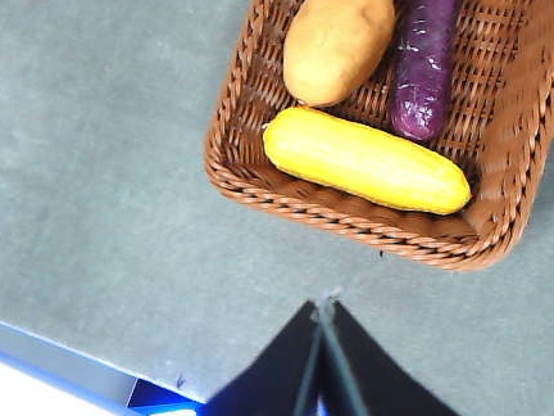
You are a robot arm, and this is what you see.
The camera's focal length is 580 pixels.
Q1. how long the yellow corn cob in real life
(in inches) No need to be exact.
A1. About 5 inches

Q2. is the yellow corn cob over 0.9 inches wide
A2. Yes

